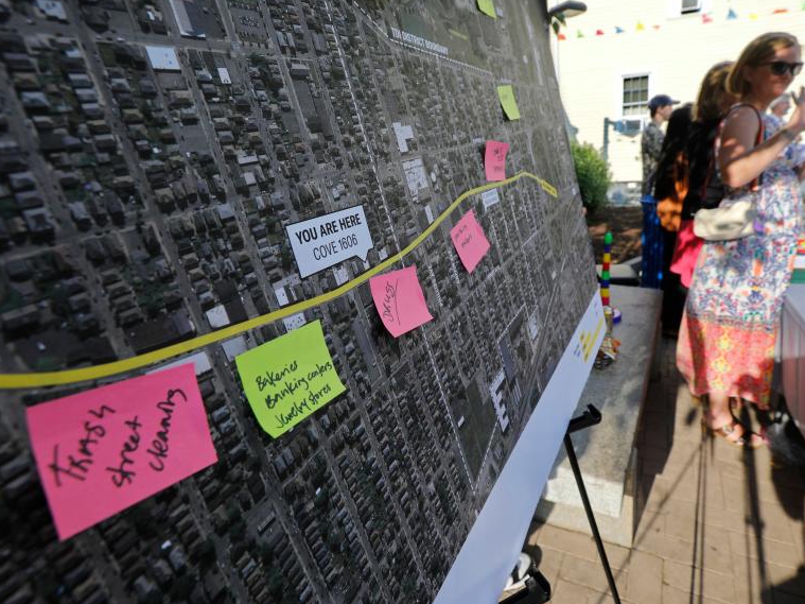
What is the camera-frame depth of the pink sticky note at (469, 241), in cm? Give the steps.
Opposite edges: (471, 209), (469, 273)
Actual size parallel to the image plane ~ 10.3 cm
Size in the image = sqrt((471 - 469)**2 + (273 - 209)**2) = 64 px
Focal length ~ 460 px
Distance = focal length * actual size / size in the image = 460 * 10.3 / 64 = 74.0 cm
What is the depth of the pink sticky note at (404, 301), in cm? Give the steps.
Opposite edges: (388, 271), (408, 332)
Actual size parallel to the image plane ~ 7.8 cm
Size in the image = sqrt((408 - 388)**2 + (332 - 271)**2) = 64 px
Distance = focal length * actual size / size in the image = 460 * 7.8 / 64 = 56.1 cm
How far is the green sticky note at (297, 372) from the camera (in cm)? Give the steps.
Opposite edges: (247, 401), (333, 361)
Actual size parallel to the image plane ~ 8.5 cm
Size in the image = sqrt((333 - 247)**2 + (401 - 361)**2) = 95 px
Distance = focal length * actual size / size in the image = 460 * 8.5 / 95 = 41.2 cm
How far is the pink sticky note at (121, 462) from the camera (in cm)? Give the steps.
Opposite edges: (37, 473), (209, 424)
Actual size parallel to the image plane ~ 11.8 cm
Size in the image = sqrt((209 - 37)**2 + (473 - 424)**2) = 179 px
Distance = focal length * actual size / size in the image = 460 * 11.8 / 179 = 30.3 cm
